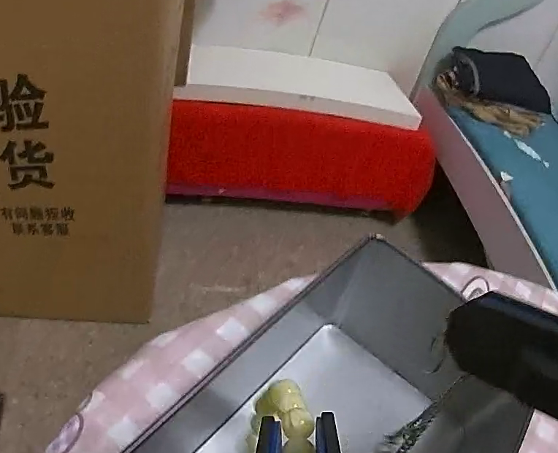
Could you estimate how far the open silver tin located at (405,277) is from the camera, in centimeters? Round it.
Looks like 18 cm.
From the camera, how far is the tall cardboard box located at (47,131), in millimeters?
Around 658 mm.
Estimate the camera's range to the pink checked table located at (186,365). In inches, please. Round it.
Its depth is about 8 in.
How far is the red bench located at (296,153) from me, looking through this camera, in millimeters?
Around 1198 mm.
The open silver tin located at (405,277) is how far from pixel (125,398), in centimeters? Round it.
Straight line: 13 cm.
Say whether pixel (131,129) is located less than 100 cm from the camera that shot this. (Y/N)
Y
